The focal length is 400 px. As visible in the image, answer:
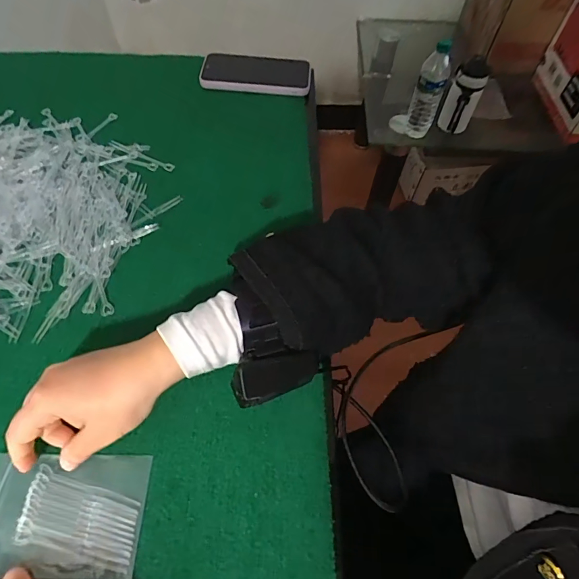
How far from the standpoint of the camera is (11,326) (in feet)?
1.237

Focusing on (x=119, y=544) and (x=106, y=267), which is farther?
(x=106, y=267)

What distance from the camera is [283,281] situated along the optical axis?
324mm

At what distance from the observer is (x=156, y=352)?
295 mm

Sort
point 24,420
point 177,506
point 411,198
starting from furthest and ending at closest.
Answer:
point 411,198, point 177,506, point 24,420

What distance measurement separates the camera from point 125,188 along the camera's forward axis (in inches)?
18.37

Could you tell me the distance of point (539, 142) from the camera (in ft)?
3.336

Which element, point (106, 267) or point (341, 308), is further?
point (106, 267)

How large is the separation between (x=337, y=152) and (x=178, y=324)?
1.285 metres

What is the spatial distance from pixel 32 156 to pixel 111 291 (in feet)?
0.731

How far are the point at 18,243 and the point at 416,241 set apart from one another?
0.396 meters

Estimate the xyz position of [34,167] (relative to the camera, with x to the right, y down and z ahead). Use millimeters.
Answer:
(-298, -143, 468)

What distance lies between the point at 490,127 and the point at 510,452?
968mm

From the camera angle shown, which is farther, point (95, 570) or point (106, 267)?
point (106, 267)

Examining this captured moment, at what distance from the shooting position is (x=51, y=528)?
293mm

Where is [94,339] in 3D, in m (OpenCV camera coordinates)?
(-0.184, 0.047, 0.377)

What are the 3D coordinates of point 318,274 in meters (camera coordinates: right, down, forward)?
(0.024, -0.012, 0.329)

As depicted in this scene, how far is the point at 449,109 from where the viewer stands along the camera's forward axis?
94.5 centimetres

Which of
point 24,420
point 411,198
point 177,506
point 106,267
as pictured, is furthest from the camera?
point 411,198

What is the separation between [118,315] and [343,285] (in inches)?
8.67

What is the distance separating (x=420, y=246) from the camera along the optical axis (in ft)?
1.133

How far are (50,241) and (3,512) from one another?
0.251 m

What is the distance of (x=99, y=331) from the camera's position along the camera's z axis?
380 mm
